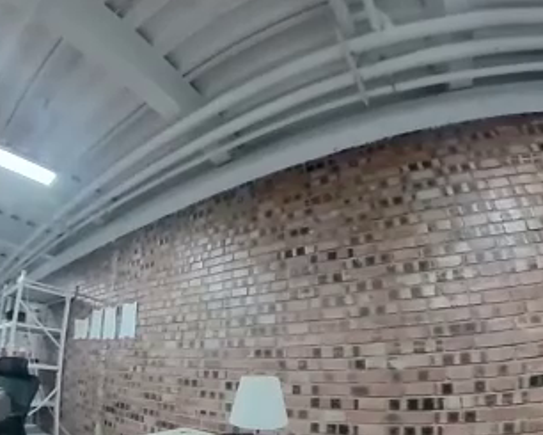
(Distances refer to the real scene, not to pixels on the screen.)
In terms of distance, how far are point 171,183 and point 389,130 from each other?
1.81m

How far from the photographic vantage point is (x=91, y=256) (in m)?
2.65

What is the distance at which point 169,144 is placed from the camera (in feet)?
7.33

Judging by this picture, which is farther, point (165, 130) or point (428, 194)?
point (165, 130)

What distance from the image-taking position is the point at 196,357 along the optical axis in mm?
1445

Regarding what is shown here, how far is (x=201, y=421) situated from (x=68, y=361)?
80.34 inches

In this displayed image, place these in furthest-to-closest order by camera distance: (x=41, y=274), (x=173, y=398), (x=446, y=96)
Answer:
(x=41, y=274) → (x=446, y=96) → (x=173, y=398)

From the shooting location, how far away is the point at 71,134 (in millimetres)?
2098

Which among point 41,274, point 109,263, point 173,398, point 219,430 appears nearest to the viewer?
point 219,430

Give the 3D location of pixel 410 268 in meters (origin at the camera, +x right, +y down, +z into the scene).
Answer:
(0.658, 0.210, 1.196)

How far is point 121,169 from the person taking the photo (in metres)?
1.96

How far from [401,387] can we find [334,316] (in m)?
0.45

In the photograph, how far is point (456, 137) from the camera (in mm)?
1417

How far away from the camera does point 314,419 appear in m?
1.00

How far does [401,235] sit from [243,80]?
59.52 inches

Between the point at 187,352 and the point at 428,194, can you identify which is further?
the point at 187,352

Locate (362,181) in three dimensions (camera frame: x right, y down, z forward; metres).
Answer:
(0.507, -0.209, 1.535)

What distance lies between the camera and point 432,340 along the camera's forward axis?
999 mm

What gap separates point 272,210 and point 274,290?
523 millimetres

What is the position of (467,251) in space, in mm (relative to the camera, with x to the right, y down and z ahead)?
(903, 101, 1121)

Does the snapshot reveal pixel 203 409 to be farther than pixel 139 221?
No

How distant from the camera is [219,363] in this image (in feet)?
4.46

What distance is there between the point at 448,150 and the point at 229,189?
1.40m
